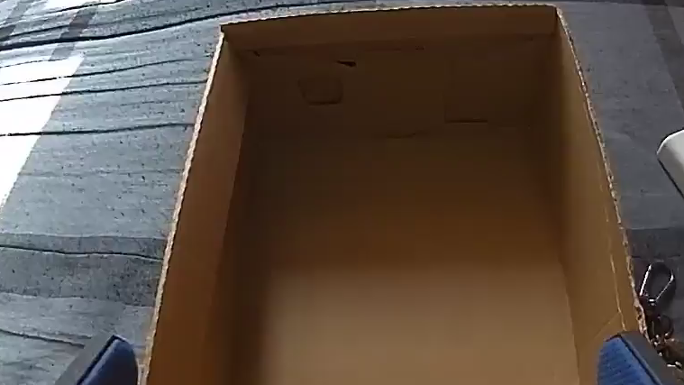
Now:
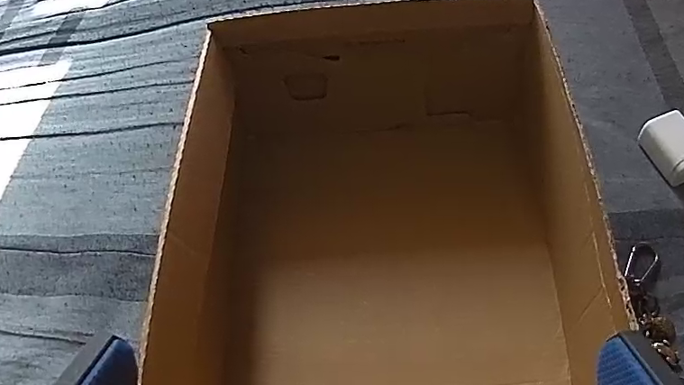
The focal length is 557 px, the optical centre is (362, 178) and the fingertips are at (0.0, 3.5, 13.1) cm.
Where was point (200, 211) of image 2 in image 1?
[209, 215]
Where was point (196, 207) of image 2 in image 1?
[206, 211]
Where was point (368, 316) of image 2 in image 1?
[377, 328]
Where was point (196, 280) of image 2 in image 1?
[204, 287]
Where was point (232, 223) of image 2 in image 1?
[242, 228]
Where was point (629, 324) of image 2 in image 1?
[638, 336]
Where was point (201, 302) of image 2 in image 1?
[208, 311]
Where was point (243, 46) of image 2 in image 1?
[257, 49]
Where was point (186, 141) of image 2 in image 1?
[197, 142]
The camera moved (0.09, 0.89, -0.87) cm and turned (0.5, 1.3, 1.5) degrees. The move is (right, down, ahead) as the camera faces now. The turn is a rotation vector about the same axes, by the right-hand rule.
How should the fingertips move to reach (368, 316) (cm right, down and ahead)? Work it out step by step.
Match in image 1: (377, 328)
Lens distortion: too large to triangulate
Depth by eye ≈ 34.3 cm
Right of the camera = (x - centre x) * depth / focal length = (368 - 362) * 34.3 / 557 = 0.4 cm
Down from the camera = (y - centre y) * depth / focal length = (316 - 178) * 34.3 / 557 = 8.5 cm
Offset = (right, down, depth) - fingertips = (0.4, 8.5, 34.3) - (0.0, 3.5, 13.1) = (0.4, 5.0, 21.2) cm
Between the fingers? no
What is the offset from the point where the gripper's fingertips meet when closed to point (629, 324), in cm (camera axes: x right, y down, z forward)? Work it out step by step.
Match in image 1: (638, 336)
Lens distortion: too large to triangulate
Depth by eye ≈ 21.4 cm
Right of the camera ≈ 11.5 cm
Down from the camera ≈ 6.2 cm
Offset = (right, down, depth) - fingertips = (11.5, 6.2, 21.4) - (0.0, 3.5, 13.1) = (11.5, 2.7, 8.3) cm
Between the fingers? no
